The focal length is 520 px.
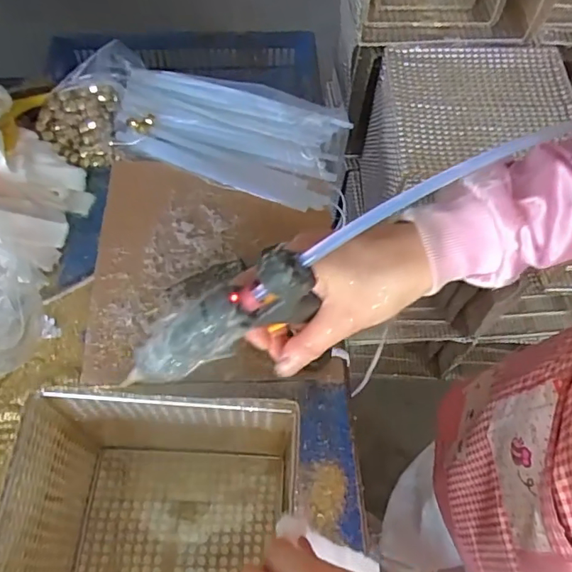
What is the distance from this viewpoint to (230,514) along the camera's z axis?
21.36 inches

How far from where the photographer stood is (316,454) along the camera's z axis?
57.2 centimetres

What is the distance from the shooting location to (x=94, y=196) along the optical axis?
0.769 m

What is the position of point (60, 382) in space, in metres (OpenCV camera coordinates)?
(-0.268, 0.114, 0.621)

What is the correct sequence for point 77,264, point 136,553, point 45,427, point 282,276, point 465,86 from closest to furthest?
point 282,276, point 45,427, point 136,553, point 77,264, point 465,86

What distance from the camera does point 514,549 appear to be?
1.885 feet

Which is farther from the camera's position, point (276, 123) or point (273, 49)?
point (273, 49)

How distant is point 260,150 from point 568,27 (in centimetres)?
59.0

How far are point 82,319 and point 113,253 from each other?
10.0cm

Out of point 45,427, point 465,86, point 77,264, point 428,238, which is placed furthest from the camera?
point 465,86

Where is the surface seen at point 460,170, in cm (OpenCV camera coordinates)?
(9.7, -6.4, 29.2)

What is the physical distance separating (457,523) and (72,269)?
0.625m

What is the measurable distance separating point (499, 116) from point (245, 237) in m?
0.413

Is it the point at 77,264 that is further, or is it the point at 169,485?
the point at 77,264

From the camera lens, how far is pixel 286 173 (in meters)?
0.758

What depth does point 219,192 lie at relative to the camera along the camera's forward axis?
29.56 inches

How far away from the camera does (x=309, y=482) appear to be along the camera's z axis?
56.7 cm

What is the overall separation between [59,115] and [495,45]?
2.292 feet

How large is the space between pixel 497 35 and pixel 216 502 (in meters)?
0.842

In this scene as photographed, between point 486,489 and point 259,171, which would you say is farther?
point 259,171

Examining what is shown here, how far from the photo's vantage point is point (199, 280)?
2.045ft

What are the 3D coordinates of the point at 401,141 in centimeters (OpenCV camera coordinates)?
(16.3, -20.4, 74.0)

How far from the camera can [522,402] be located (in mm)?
543
